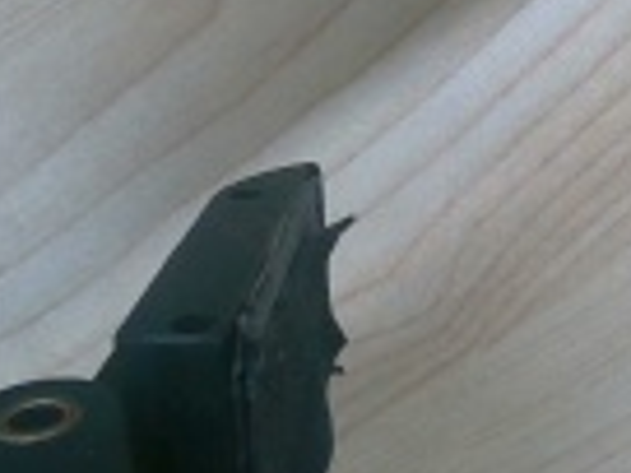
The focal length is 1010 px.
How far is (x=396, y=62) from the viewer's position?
17.1 cm

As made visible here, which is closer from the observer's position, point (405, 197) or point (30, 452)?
point (30, 452)

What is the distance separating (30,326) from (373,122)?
0.07 meters

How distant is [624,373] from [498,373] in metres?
0.02

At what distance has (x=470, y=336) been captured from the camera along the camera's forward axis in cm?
16.1

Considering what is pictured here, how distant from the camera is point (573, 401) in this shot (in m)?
0.16

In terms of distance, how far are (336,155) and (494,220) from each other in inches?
1.12

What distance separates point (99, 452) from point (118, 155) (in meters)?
0.11

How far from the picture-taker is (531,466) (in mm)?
156

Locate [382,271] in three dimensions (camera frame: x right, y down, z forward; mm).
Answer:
(11, 6, 165)

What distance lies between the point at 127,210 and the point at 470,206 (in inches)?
2.23

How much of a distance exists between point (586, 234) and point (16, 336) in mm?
94

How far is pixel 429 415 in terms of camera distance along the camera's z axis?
16.0 cm

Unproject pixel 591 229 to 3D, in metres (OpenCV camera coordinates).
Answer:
(0.045, -0.001, 0.161)

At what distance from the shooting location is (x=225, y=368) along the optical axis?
0.257 ft

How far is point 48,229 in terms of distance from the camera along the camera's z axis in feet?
0.57

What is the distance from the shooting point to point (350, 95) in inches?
6.74

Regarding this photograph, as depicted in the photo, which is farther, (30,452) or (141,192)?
(141,192)

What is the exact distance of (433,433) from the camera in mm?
160

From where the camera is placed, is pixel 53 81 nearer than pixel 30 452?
No

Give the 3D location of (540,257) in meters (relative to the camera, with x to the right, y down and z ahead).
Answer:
(0.037, 0.003, 0.162)
